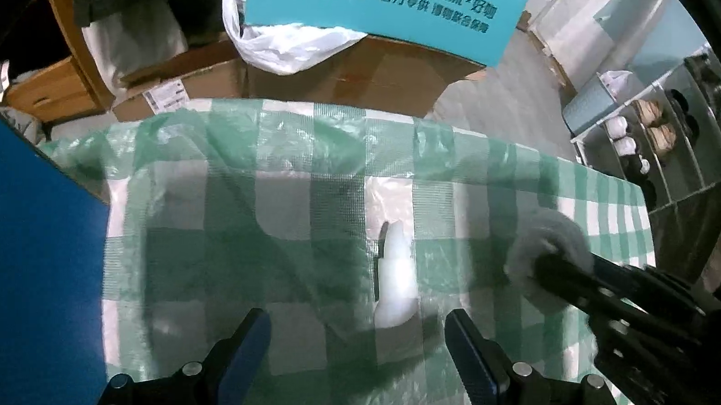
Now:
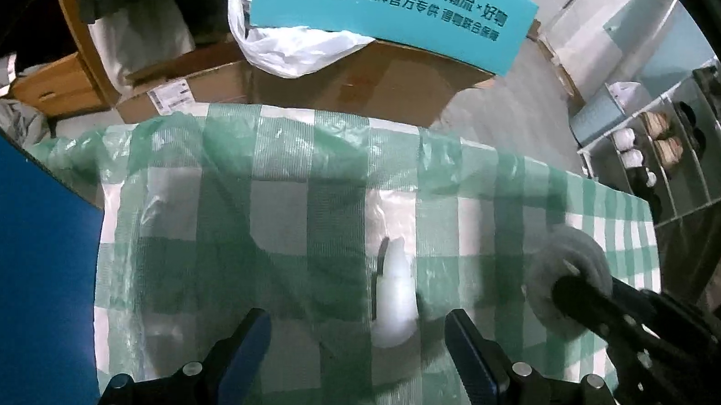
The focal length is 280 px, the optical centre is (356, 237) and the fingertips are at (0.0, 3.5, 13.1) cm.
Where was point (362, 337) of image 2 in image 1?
[366, 318]
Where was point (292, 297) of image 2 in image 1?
[298, 281]
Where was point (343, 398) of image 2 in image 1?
[349, 379]
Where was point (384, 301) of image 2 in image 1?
[386, 283]
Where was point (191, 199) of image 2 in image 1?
[198, 190]
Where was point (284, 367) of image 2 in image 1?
[291, 349]
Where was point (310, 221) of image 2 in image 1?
[313, 208]
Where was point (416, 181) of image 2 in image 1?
[412, 168]
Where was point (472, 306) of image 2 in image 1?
[470, 287]
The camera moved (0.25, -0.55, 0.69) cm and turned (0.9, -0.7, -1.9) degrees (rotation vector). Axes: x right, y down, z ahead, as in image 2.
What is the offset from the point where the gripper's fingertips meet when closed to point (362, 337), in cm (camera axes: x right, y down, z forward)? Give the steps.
Match in image 1: (366, 318)
Lens distortion: too large to triangulate
Depth: about 13.4 cm
Right of the camera: about 0.3 cm
Down from the camera: about 5.0 cm
From the fingertips = (right, down, depth) - fingertips = (0.3, 5.0, 13.4) - (0.0, 3.5, 13.1) = (0.3, 1.5, 0.3) cm
Between the fingers? maybe
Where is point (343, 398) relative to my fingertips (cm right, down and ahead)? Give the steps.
Match in image 1: (349, 379)
Lens distortion: too large to triangulate
Depth: about 12.3 cm
Right of the camera: about -0.6 cm
Down from the camera: about 8.0 cm
From the fingertips = (right, down, depth) - fingertips = (-0.6, 8.0, 12.3) - (0.0, 3.5, 13.1) = (-0.6, 4.5, -0.8) cm
Between the fingers? no
